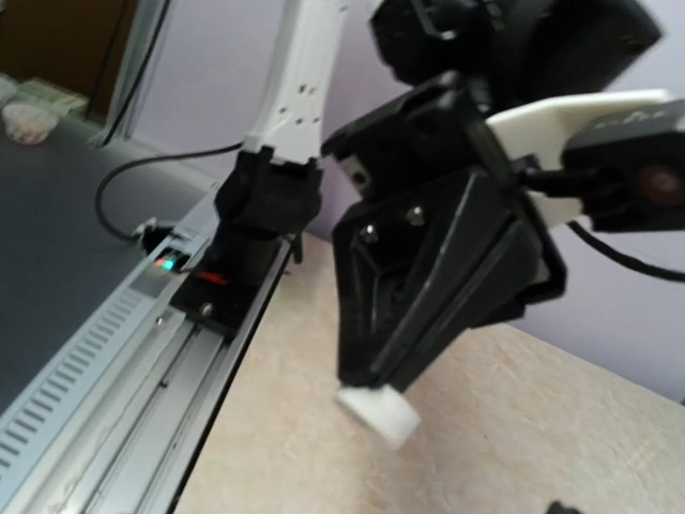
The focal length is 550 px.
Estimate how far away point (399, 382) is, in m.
0.153
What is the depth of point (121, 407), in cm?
37.9
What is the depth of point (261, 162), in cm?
47.5
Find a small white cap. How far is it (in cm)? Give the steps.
Position in the image: (383, 409)
Edges: (358, 388), (411, 433)
Size in the image = sqrt((411 - 358)**2 + (433 - 388)**2) = 70 px
True size ~ 2.0 cm
Distance = focal length * true size / size in the image = 550 * 2.0 / 70 = 15.7 cm
